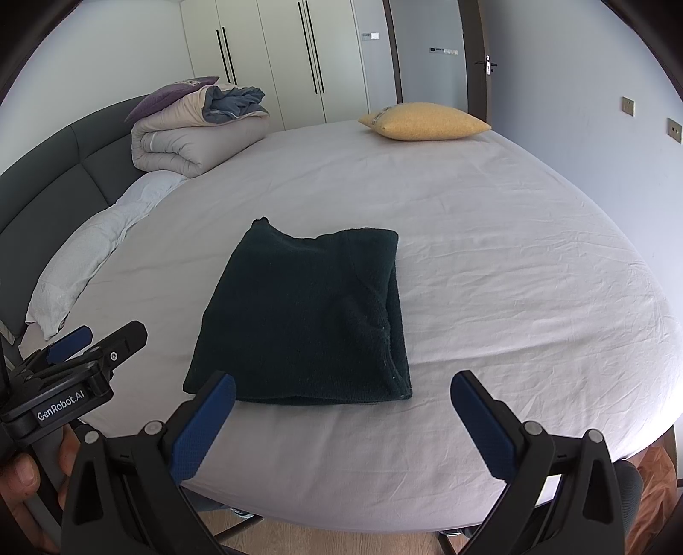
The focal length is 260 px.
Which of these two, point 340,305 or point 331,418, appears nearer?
point 331,418

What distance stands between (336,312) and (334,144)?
2.933 ft

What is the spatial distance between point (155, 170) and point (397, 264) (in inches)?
54.31

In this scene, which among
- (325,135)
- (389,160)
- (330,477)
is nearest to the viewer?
(330,477)

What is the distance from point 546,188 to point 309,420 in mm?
686

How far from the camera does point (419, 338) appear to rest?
0.900 feet

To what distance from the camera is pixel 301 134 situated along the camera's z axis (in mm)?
1236

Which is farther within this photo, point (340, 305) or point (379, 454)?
point (340, 305)

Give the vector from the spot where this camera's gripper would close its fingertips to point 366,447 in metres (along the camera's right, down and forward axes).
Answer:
(0.020, 0.099, 0.073)

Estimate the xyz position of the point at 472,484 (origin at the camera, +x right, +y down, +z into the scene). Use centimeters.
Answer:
(11.1, 16.3, 15.9)

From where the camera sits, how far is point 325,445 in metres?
0.208

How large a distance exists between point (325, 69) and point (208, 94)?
122.7 centimetres

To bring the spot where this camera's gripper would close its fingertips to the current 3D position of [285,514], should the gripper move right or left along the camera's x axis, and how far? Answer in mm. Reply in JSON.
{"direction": "left", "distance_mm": 51}

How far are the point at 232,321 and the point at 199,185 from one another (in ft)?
2.892

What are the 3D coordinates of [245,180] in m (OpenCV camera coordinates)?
(-0.334, -0.391, 0.803)

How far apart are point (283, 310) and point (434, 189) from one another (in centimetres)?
43.1

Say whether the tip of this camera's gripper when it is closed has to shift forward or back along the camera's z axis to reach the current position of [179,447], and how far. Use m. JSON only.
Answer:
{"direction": "back", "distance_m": 0.071}

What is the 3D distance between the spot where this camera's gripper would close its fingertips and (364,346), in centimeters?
13.4

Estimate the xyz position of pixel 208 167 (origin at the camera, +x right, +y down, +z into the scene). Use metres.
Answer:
(-0.651, -0.610, 1.044)

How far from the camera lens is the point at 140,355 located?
0.326 meters

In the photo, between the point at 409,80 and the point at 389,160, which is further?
the point at 409,80

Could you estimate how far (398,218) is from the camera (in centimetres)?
46.1

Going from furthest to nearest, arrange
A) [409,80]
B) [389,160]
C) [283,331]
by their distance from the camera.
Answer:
[409,80] → [389,160] → [283,331]

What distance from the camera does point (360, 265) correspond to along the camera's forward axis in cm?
35.1

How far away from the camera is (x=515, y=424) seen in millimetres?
65

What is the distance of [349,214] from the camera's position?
1.652 ft

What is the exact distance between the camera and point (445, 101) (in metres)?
2.370
